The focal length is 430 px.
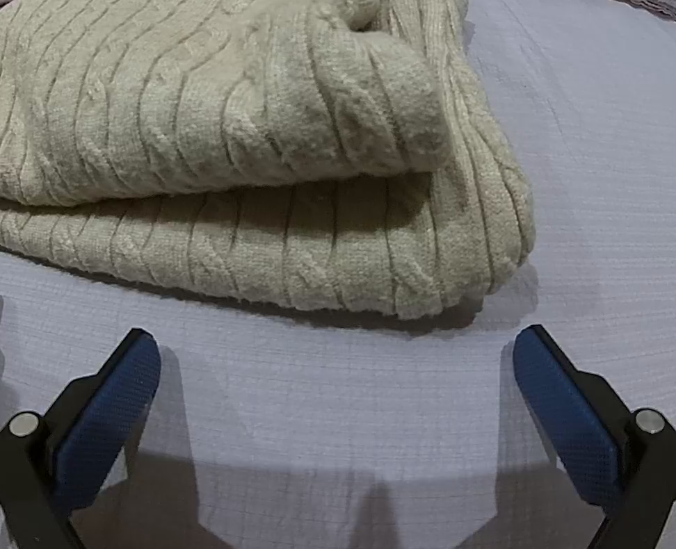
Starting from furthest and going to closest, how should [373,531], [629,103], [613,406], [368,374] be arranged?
[629,103] > [368,374] > [373,531] > [613,406]

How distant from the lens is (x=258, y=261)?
0.107 meters

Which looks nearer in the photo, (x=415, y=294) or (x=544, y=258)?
(x=415, y=294)

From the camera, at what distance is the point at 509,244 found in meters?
0.094

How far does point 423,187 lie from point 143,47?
89 mm

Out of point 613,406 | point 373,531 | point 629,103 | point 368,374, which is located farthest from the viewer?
point 629,103

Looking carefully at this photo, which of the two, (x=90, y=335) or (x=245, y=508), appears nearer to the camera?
(x=245, y=508)

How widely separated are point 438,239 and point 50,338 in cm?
12.3

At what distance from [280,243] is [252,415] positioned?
4.6cm

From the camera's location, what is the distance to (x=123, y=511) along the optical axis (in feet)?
0.300

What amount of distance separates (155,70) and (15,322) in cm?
9.9

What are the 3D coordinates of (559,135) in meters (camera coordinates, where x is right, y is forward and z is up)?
(0.097, 0.161, 0.058)

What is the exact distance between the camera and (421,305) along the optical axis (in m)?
0.102

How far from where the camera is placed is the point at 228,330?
0.394 feet

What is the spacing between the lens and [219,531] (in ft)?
0.300

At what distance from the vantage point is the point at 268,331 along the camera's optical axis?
12.0 cm

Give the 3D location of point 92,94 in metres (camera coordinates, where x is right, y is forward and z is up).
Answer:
(-0.070, 0.098, 0.048)

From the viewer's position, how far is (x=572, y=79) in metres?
0.183

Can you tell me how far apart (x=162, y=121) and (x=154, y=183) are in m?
0.018

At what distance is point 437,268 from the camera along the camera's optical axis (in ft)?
0.320

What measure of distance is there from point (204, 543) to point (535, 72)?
0.238 metres

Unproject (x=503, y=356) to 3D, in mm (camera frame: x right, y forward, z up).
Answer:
(47, 115, -25)

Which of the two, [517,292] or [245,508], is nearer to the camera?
[245,508]
